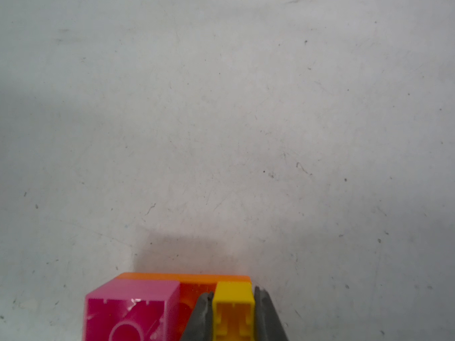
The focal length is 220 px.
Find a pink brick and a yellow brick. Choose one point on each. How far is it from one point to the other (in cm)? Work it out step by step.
Pink brick: pixel (127, 330), depth ~ 8.6 cm
Yellow brick: pixel (234, 323), depth ~ 7.4 cm
Offset across the image ~ 4.2 cm
Depth offset = 8.6 - 7.4 = 1.2 cm
Distance = sqrt(offset across the image**2 + depth offset**2) = sqrt(4.2**2 + 1.2**2) = 4.4 cm
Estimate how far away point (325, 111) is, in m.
0.136
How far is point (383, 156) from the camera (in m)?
0.130
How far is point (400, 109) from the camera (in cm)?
13.6
